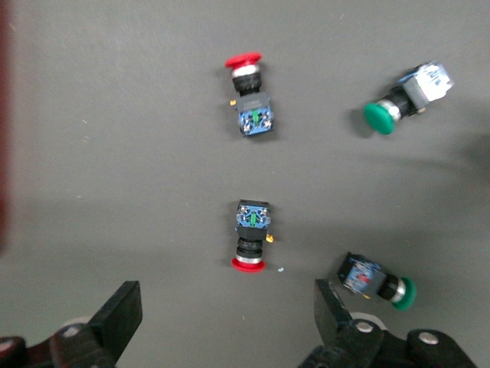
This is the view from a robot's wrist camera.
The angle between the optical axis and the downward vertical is 10°.
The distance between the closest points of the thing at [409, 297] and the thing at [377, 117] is 6.7in.
